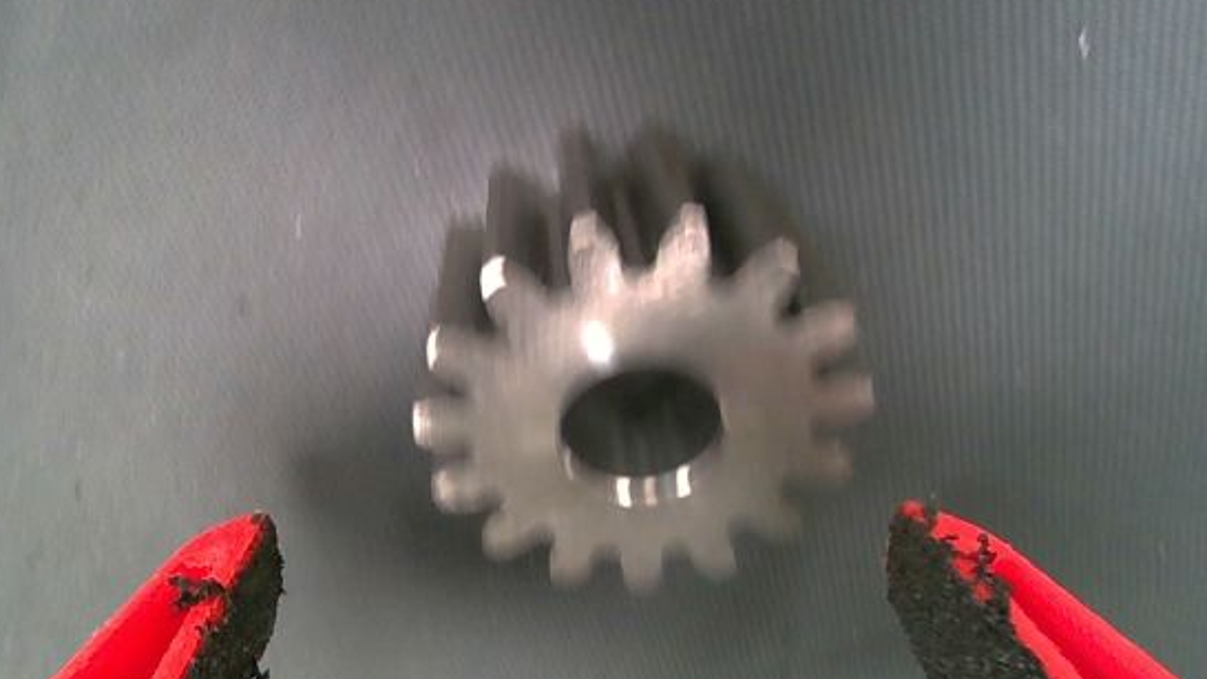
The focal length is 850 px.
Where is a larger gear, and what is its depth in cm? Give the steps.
Position in the image: (628, 403)
Edges: (437, 320), (867, 413)
Apparent span = √((867 - 437)² + (413 - 320)²) = 440 px
True span ≈ 4.2 cm
Depth = focal length × true span / apparent span = 850 × 4.2 / 440 = 8.1 cm
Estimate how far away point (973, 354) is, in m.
0.108
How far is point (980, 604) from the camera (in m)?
0.081
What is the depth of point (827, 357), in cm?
7.9
